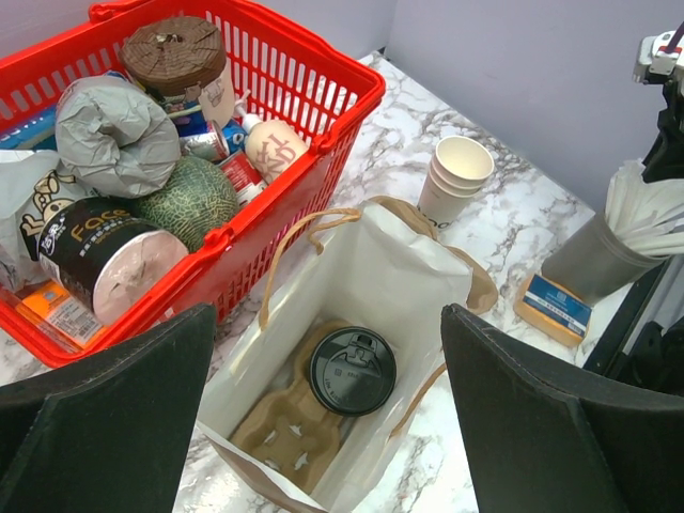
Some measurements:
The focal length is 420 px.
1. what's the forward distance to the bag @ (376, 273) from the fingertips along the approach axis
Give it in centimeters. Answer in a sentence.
In the pointing direction, the distance still to close between the jaws and the bag @ (376, 273) is 18.1 centimeters.
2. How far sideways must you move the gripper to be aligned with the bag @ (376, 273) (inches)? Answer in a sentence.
The horizontal offset in the image from the tool tip to the bag @ (376, 273) is 1.5 inches to the right.
